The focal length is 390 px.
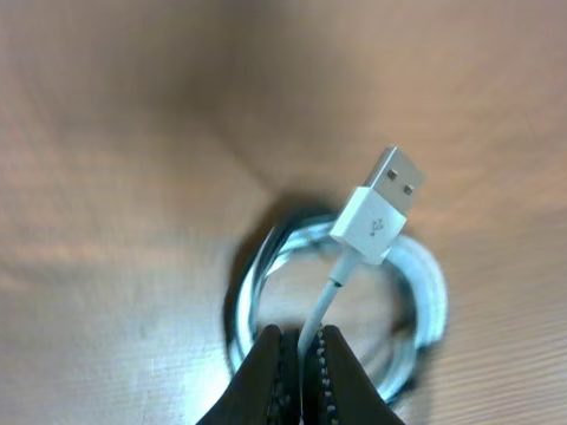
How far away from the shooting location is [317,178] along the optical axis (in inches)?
8.78

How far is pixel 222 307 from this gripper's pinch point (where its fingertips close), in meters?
0.125

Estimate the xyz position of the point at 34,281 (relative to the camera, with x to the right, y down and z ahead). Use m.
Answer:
(-0.126, 0.035, 0.199)

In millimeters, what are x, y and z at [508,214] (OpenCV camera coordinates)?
(147, 1, 242)

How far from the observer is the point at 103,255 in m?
0.204

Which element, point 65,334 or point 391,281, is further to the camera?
point 391,281

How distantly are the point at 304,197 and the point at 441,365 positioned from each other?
13.6cm

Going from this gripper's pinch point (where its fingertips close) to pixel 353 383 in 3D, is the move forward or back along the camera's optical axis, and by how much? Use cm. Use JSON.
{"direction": "back", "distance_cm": 2.9}

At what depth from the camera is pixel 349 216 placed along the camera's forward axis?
80 mm

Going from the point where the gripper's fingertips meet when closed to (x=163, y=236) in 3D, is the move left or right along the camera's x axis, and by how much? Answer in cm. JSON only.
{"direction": "left", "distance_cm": 6.8}

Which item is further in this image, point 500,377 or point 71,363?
point 500,377

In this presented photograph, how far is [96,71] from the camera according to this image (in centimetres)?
20.5

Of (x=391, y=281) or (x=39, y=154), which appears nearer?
(x=39, y=154)

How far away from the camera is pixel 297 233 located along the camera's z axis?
0.220 meters

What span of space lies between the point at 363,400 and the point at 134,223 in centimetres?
17.4

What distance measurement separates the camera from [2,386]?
0.196 m

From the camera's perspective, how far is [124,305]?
0.674ft

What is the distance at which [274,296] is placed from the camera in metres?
0.218

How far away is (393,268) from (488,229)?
0.070m

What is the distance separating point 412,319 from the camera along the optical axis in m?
0.231

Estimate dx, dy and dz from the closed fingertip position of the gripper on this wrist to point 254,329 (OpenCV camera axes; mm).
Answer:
(-20, 32, 121)

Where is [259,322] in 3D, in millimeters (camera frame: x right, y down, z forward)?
(-13, 62, 217)

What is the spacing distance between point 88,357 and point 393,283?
0.568ft

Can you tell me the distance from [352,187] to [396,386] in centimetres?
12.4

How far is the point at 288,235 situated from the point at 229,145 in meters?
0.060
